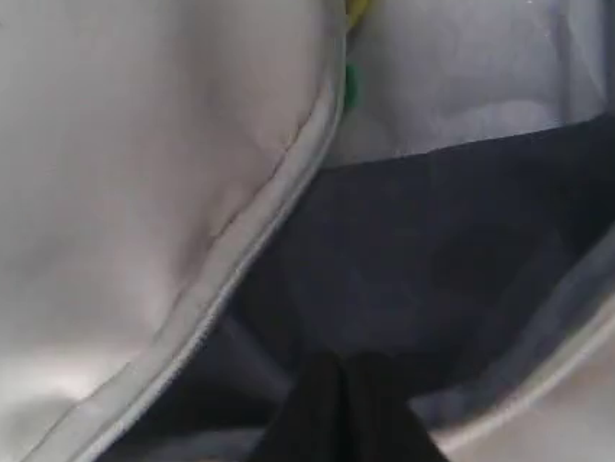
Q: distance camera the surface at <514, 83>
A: 229 mm or so.
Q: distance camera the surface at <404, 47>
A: 246 mm or so.
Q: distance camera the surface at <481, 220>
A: 203 mm or so.
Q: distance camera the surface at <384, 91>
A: 249 mm or so.
